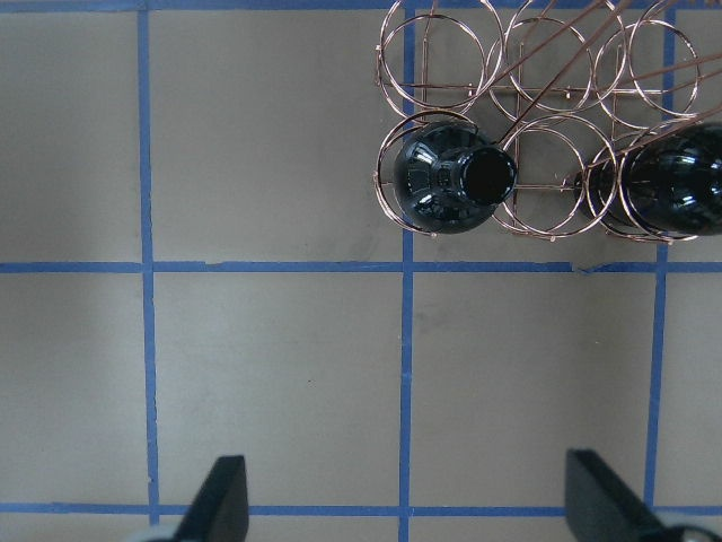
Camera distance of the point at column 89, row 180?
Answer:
about 48.6 cm
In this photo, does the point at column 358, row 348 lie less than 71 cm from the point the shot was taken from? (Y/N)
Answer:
Y
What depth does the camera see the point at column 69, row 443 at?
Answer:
about 50.8 cm
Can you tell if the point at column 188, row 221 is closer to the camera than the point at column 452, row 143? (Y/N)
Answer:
N
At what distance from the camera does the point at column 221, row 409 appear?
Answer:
about 50.3 cm
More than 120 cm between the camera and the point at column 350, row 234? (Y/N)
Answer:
N
